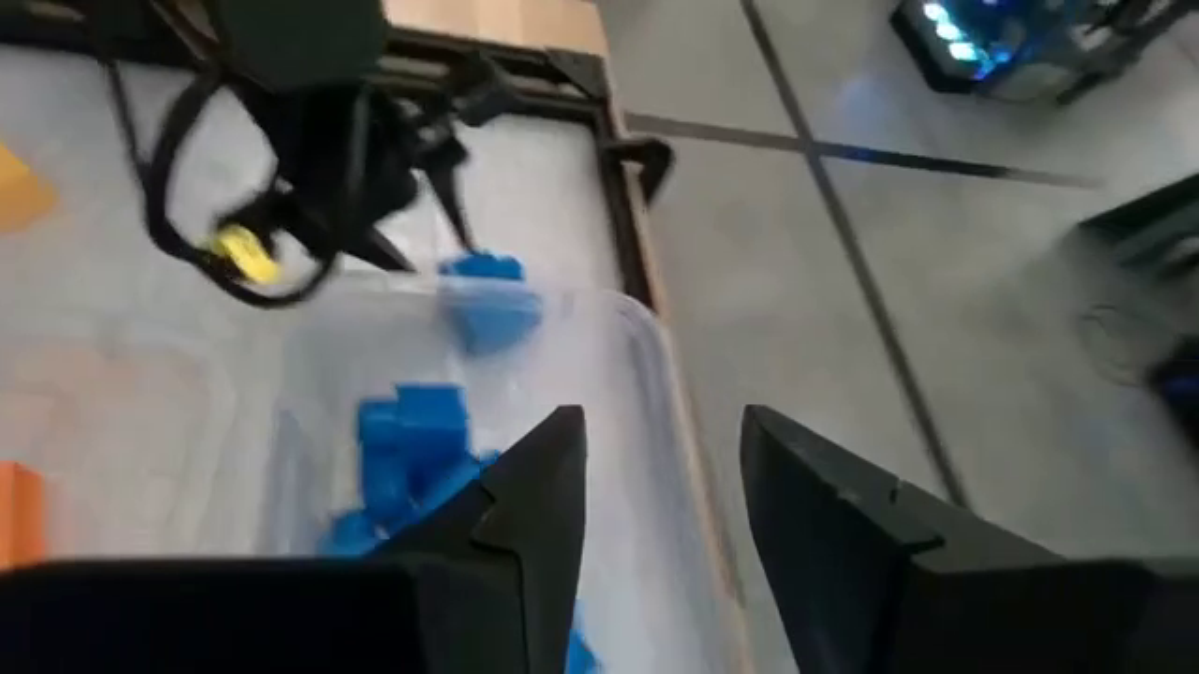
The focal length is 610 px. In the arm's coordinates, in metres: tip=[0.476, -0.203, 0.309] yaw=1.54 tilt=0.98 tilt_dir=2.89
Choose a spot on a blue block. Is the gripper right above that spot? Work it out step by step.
Blue block: at (493, 315)
Going straight down, the gripper lands at: (447, 642)
Gap right in the picture ~ 0.000 m
Gap up in the picture ~ 0.209 m
Picture right, in the arm's axes = (cos(yaw), sin(yaw)) = (cos(1.54), sin(1.54)) = (0.031, 1.000)
Picture up, in the arm's axes = (-sin(yaw), cos(yaw)) = (-1.000, 0.031)
Move = gap right * picture right + gap up * picture up = 0.000 * (0.031, 1.000) + 0.209 * (-1.000, 0.031) = (-0.209, 0.006) m
New position = tip + move = (0.476, -0.203) + (-0.209, 0.006) = (0.267, -0.197) m
Length of the move = sqrt((-0.209)**2 + 0.006**2) = 0.209 m
Lined up (within 0.02 m)? 0.209 >= 0.02, so no
